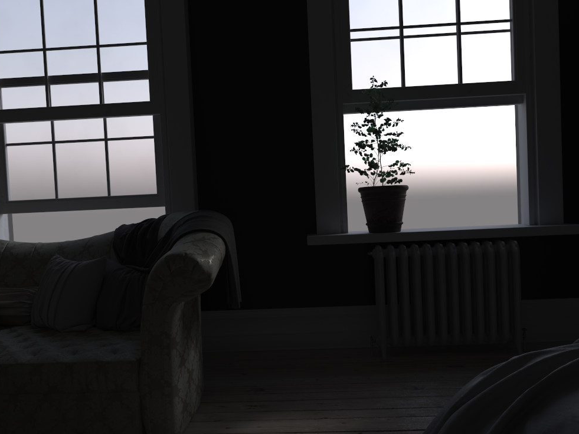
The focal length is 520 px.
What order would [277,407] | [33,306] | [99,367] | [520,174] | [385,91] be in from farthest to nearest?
[520,174] > [385,91] > [33,306] > [277,407] > [99,367]

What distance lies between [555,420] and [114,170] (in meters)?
3.64

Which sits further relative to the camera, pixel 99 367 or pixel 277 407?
pixel 277 407

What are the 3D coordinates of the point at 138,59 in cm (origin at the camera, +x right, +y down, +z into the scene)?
(-117, -123, 409)

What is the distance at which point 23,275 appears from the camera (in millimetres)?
3526

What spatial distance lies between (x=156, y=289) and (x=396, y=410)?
1451 millimetres

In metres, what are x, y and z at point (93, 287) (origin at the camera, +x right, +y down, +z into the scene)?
(-1.19, 0.43, 3.16)

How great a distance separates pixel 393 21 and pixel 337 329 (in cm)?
241

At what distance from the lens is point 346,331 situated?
4113 mm

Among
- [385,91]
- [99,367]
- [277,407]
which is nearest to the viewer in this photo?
[99,367]

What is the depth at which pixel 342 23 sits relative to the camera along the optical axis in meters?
3.99

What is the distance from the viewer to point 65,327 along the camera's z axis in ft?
10.0

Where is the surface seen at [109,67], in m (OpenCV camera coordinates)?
(-1.40, -1.17, 4.10)

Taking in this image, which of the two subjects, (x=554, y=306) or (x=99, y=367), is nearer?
(x=99, y=367)

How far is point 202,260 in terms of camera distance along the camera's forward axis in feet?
8.21

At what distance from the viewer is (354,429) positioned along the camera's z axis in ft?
8.57

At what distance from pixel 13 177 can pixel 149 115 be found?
1.21 meters

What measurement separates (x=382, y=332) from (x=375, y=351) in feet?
1.06

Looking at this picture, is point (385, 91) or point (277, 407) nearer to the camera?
point (277, 407)

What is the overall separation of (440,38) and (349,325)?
90.9 inches

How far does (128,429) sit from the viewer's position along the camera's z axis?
2.52 m

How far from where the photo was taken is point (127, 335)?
292 centimetres

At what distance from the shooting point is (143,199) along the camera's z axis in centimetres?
414
